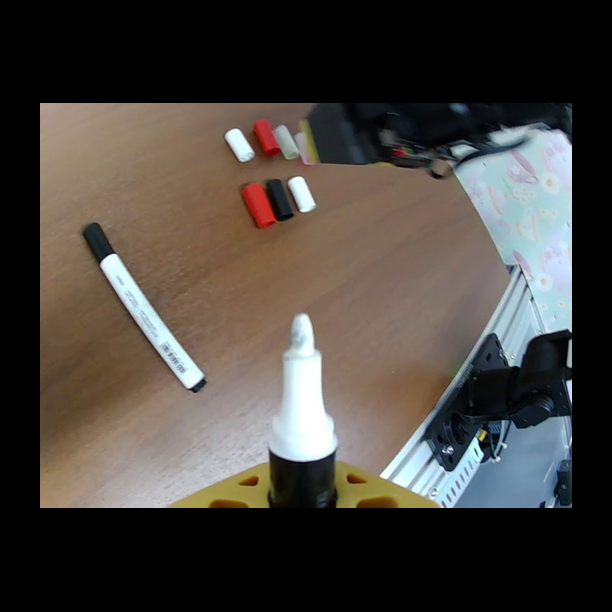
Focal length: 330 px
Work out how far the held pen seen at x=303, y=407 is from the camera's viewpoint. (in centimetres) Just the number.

5.9

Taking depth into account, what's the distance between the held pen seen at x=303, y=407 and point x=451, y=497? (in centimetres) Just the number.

36.6

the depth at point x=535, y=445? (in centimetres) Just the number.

43.1

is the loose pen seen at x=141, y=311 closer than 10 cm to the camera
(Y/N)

N

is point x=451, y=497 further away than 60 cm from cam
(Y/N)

N

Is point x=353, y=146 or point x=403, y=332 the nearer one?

point x=353, y=146

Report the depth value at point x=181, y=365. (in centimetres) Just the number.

20.5

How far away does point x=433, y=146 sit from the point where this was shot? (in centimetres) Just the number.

17.6

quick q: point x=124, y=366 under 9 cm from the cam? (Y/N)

N

